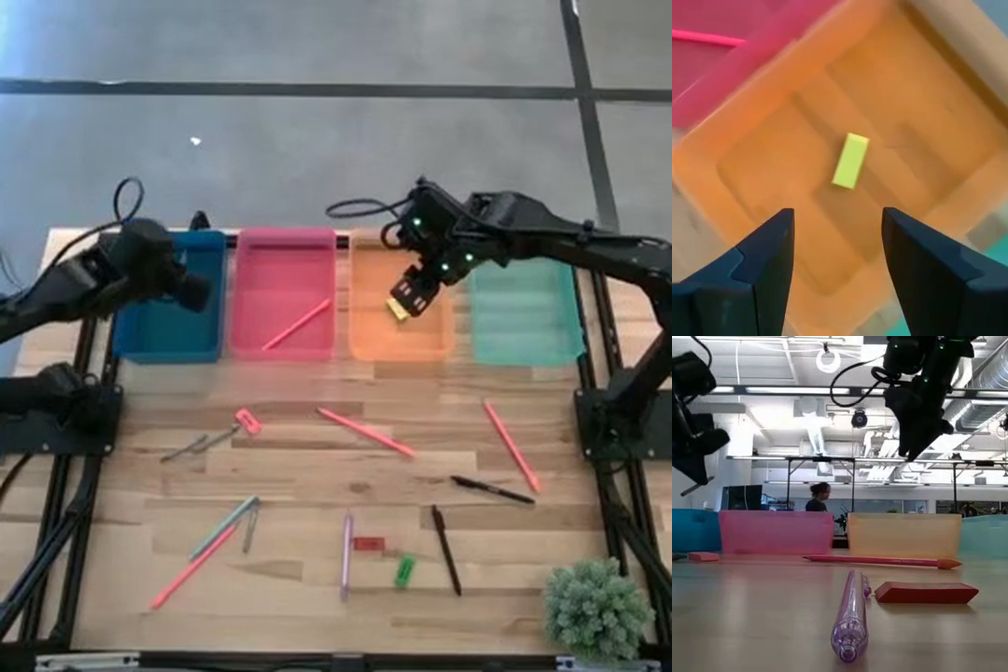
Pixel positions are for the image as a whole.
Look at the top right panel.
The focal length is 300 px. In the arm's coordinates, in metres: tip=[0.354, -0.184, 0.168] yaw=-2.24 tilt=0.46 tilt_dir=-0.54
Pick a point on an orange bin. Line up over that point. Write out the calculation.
Orange bin: pixel (958, 111)
Where the gripper would land: (837, 207)
Gap right in the picture ≈ 0.114 m
Gap up in the picture ≈ 0.089 m
Picture right, in the arm's axes = (cos(yaw), sin(yaw)) = (cos(-2.24), sin(-2.24)) = (-0.620, -0.784)
Picture up, in the arm's axes = (-sin(yaw), cos(yaw)) = (0.784, -0.620)
Move = gap right × picture right + gap up × picture up = 0.114 × (-0.620, -0.784) + 0.089 × (0.784, -0.620) = (-0.001, -0.145) m
Target = tip + move = (0.354, -0.184) + (-0.001, -0.145) = (0.353, -0.329) m
Length of the move = √((-0.001)² + (-0.145)²) = 0.145 m
Lined up before the move (within 0.02 m)? 0.145 ≥ 0.02, so no
